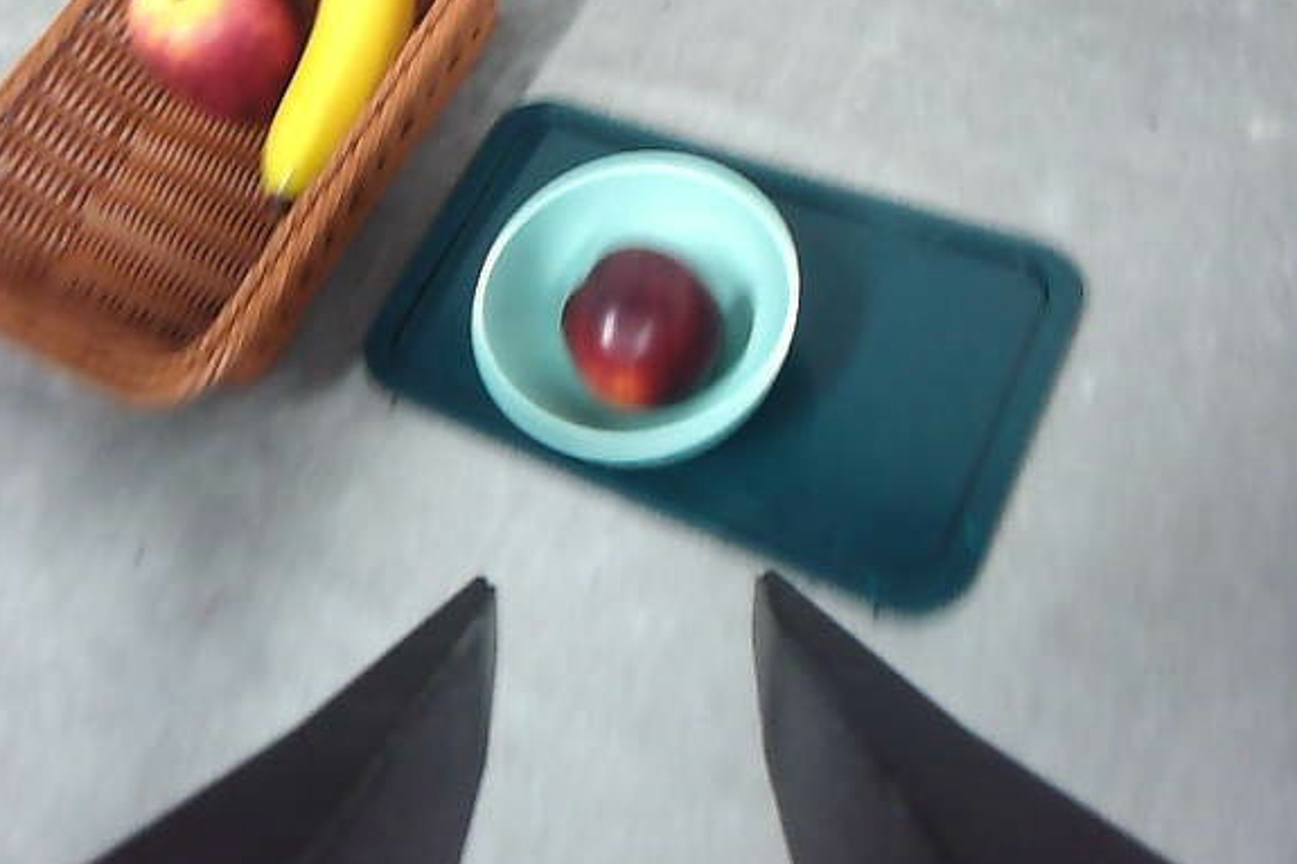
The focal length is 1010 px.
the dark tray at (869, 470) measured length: 0.27 metres
